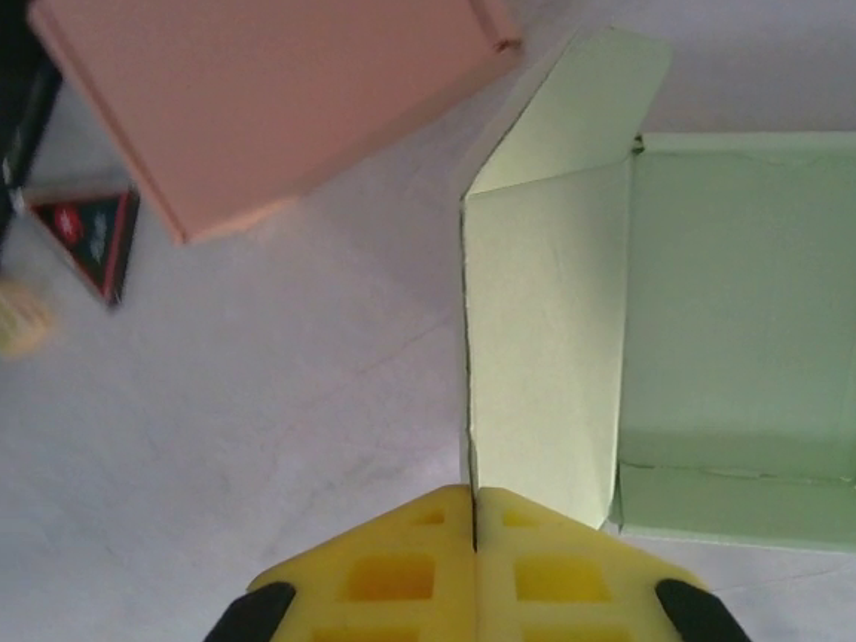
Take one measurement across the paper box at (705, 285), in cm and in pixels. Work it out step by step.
Actual span ~ 15.3 cm
Endpoints: (679, 533), (721, 136)
Span in the image = sqrt((721 - 679)**2 + (533 - 136)**2) = 399 px
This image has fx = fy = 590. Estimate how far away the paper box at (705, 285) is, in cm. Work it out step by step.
Depth = focal length * actual span / span in the image = 590 * 15.3 / 399 = 22.6 cm
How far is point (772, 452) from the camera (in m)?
0.246
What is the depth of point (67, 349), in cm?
31.2
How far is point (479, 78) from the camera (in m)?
0.209
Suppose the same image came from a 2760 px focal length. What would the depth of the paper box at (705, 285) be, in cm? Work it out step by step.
Depth = focal length * actual span / span in the image = 2760 * 15.3 / 399 = 105.8 cm
